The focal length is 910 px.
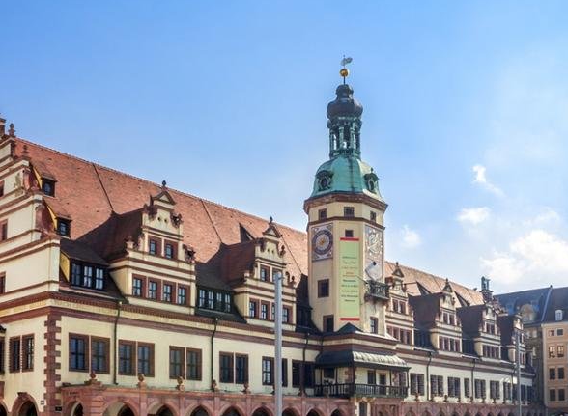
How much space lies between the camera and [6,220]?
60.4 meters

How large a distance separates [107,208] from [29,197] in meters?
7.18

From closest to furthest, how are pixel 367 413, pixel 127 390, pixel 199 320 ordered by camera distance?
pixel 127 390 < pixel 199 320 < pixel 367 413

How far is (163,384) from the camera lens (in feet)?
198

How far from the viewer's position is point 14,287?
58.1 metres

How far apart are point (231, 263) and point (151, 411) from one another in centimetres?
1749

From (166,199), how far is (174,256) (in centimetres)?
401

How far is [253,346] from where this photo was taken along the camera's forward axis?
227ft

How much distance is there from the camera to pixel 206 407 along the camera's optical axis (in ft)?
197

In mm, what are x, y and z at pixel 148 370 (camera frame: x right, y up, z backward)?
(-8973, -10732, -59912)

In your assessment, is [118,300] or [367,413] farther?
[367,413]

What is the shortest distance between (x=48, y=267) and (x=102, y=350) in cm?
638

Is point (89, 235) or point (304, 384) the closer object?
point (89, 235)

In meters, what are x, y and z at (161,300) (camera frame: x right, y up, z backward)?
(-8.31, -6.31, -61.70)

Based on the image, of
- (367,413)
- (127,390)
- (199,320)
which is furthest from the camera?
(367,413)

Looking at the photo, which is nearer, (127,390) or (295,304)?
(127,390)

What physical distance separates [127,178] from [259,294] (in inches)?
535

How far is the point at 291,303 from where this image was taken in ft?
245

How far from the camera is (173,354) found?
204ft

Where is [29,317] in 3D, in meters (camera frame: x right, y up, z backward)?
(-15.57, -6.68, -55.62)

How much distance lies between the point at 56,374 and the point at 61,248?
806 centimetres

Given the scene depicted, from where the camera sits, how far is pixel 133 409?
54593mm

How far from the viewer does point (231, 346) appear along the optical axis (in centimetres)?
6703
